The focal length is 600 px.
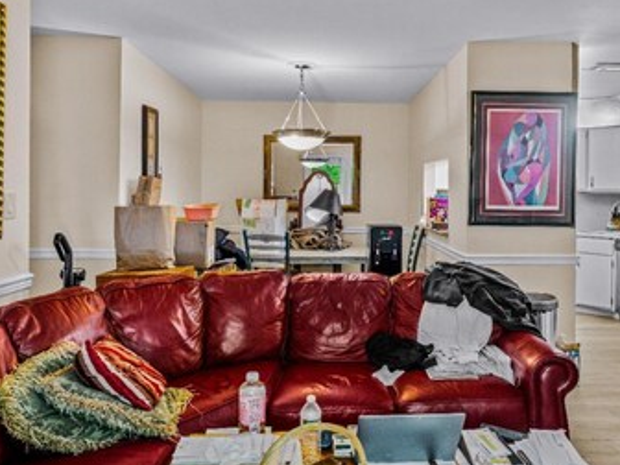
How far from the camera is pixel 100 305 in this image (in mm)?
2963

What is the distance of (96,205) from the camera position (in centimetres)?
449

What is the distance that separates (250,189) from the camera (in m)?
7.66

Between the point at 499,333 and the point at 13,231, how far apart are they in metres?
2.65

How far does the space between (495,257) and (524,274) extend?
275 mm

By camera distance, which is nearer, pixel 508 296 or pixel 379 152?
pixel 508 296

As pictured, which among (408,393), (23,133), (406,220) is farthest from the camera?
(406,220)

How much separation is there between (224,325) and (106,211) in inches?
69.5

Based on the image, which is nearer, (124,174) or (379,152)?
(124,174)

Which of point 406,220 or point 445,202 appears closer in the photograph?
point 445,202

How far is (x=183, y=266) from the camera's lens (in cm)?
429

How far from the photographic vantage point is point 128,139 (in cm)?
461

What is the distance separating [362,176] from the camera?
25.1 feet

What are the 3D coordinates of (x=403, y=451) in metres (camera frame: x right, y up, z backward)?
(0.28, -0.65, -1.81)

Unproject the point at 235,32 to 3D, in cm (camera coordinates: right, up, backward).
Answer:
(-54, 147, -432)

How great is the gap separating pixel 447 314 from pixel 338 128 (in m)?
4.79

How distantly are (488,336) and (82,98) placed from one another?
332 centimetres

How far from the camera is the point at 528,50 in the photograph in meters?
4.43

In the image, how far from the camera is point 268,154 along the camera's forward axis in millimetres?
7612

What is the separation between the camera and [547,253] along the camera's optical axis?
454 centimetres

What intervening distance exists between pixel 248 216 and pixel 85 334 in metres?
3.35

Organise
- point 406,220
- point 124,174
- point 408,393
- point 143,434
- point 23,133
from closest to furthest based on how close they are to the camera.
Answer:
1. point 143,434
2. point 408,393
3. point 23,133
4. point 124,174
5. point 406,220

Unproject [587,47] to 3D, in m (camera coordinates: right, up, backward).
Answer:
(2.18, 1.46, -4.48)
